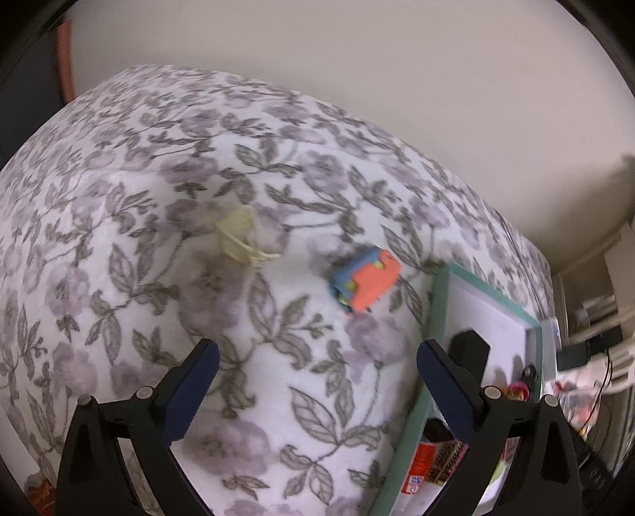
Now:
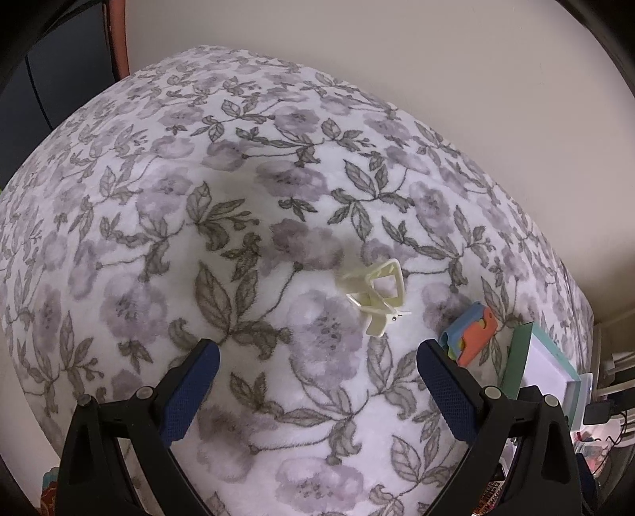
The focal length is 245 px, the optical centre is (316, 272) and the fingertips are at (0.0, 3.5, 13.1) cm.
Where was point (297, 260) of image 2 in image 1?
[185, 229]
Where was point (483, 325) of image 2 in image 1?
[381, 267]
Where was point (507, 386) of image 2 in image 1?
[433, 332]
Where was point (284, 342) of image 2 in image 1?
[173, 298]
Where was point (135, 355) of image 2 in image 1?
[68, 327]
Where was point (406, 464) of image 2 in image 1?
[316, 421]
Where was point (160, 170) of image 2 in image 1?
[89, 179]
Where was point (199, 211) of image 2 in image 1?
[114, 205]
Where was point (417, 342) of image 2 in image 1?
[303, 289]
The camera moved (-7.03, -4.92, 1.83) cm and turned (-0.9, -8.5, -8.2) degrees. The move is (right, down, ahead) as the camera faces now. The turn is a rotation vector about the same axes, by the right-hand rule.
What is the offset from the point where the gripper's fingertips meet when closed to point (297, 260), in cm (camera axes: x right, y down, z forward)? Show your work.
Match in image 1: (185, 229)
Lens distortion: too large to triangulate
Depth ≈ 20.5 cm
Right of the camera = (x - centre x) × depth / focal length = (297 - 316) × 20.5 / 245 = -1.6 cm
Down from the camera = (y - centre y) × depth / focal length = (260 - 272) × 20.5 / 245 = -1.0 cm
Offset = (right, down, depth) - fingertips = (-1.6, -1.0, 20.5) - (0.0, 3.5, 13.1) = (-1.6, -4.5, 7.4) cm
Is that point where the fingertips would close? no
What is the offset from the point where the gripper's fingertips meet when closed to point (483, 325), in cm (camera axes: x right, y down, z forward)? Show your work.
Match in image 1: (381, 267)
Lens distortion: too large to triangulate
Depth ≈ 19.6 cm
Right of the camera ≈ 16.5 cm
Down from the camera ≈ 5.2 cm
Offset = (right, down, depth) - fingertips = (16.5, 5.2, 19.6) - (0.0, 3.5, 13.1) = (16.5, 1.7, 6.5) cm
Is that point where the fingertips would close? no
